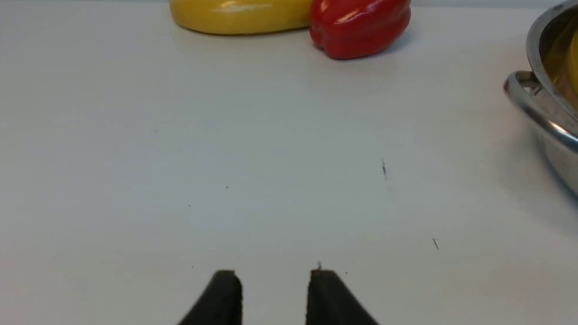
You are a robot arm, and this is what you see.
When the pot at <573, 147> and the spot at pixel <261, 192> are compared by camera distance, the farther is the spot at pixel <261, 192>.
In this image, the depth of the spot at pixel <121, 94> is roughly forty-two centimetres.
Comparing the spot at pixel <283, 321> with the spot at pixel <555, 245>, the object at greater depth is the spot at pixel <555, 245>.
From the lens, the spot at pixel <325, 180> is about thirty-five centimetres away.
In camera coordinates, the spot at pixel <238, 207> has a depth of thirty-three centimetres.
